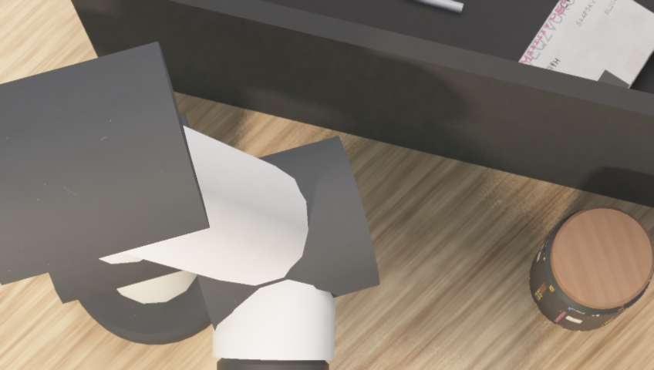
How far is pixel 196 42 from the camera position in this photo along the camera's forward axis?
3.486ft

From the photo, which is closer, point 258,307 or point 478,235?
point 258,307

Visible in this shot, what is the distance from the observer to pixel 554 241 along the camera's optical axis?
1073 mm

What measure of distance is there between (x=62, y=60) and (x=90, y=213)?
0.486 metres

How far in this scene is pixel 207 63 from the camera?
1.105m

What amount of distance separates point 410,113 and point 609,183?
5.95 inches

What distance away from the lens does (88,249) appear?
0.756 m

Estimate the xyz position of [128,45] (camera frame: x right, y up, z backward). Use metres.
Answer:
(-0.128, 0.090, -1.111)

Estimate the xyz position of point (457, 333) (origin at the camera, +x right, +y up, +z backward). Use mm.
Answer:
(89, -101, -1169)

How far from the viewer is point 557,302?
1098 millimetres

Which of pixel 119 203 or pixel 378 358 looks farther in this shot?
pixel 378 358

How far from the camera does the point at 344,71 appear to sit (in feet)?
3.419

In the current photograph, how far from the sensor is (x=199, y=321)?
3.731 feet

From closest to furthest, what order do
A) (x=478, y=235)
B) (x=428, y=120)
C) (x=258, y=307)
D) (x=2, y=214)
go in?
(x=2, y=214), (x=258, y=307), (x=428, y=120), (x=478, y=235)

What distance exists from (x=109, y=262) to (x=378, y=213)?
28.5cm

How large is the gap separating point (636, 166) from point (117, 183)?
1.493ft

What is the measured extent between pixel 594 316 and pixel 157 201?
42.7 centimetres

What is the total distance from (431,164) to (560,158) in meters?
0.109

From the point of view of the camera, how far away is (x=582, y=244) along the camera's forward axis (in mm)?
1067

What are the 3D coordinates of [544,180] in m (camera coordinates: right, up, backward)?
(0.150, 0.003, -1.188)

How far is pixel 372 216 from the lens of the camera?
118.5cm

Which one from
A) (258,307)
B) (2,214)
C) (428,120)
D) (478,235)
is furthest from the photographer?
(478,235)

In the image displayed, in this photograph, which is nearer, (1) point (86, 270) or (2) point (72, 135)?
(2) point (72, 135)
